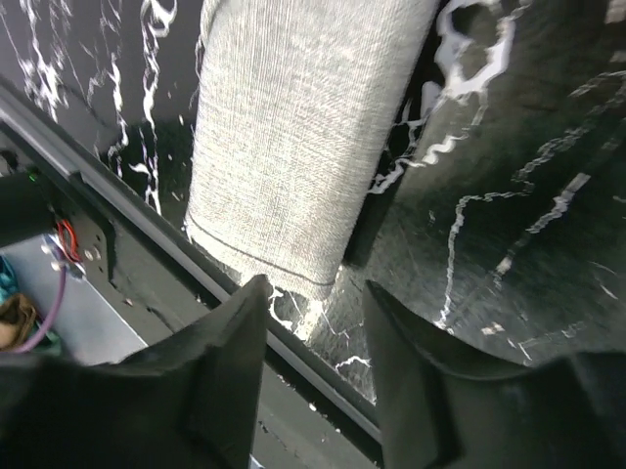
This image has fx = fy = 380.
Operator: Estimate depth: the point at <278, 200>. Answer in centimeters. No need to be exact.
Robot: 16 centimeters
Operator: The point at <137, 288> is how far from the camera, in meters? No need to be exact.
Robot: 0.34 meters
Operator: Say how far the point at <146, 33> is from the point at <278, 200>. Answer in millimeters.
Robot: 133 millimeters
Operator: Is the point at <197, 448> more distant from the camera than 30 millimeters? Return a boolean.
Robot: true
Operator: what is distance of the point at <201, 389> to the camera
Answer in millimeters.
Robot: 70 millimeters
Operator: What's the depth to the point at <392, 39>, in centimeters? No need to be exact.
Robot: 11 centimeters
